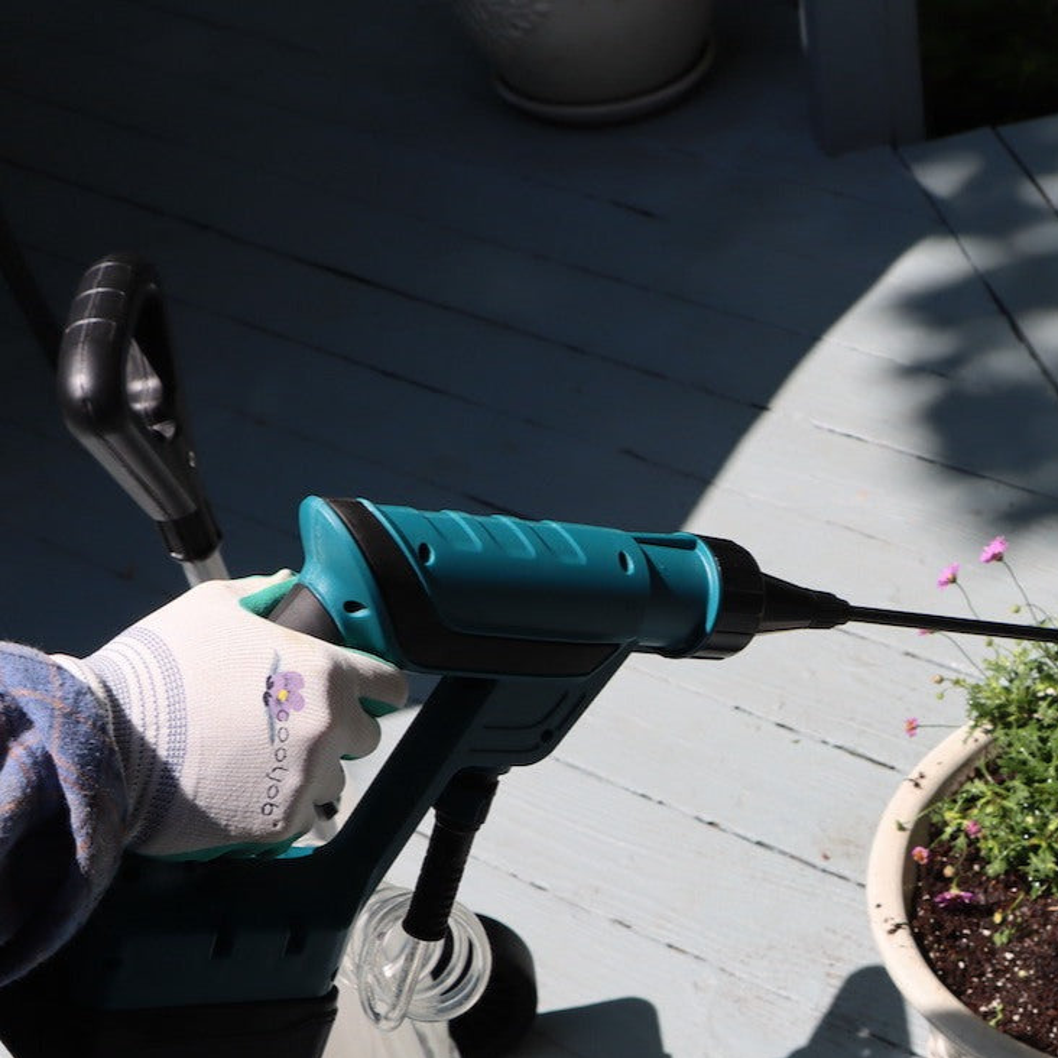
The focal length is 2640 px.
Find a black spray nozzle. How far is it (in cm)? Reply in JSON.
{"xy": [828, 609], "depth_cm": 157.2}
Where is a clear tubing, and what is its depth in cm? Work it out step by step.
Location: (414, 963)
Opposite edges: (346, 948), (489, 979)
Size in pixels = √((489 − 346)² + (979 − 948)²) = 146 px
Actual size ≈ 10.0 cm
Distance from the camera = focal length × actual size ÷ size in pixels = 2640 × 10.0 ÷ 146 = 180.8 cm
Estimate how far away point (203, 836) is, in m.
1.450
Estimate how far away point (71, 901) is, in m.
1.401
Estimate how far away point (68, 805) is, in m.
1.388
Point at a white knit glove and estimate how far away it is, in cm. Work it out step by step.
Location: (231, 720)
Opposite edges: (113, 729), (402, 703)
Size in pixels = √((402 − 113)² + (729 − 703)²) = 290 px
Actual size ≈ 15.9 cm
Distance from the camera = focal length × actual size ÷ size in pixels = 2640 × 15.9 ÷ 290 = 144.7 cm
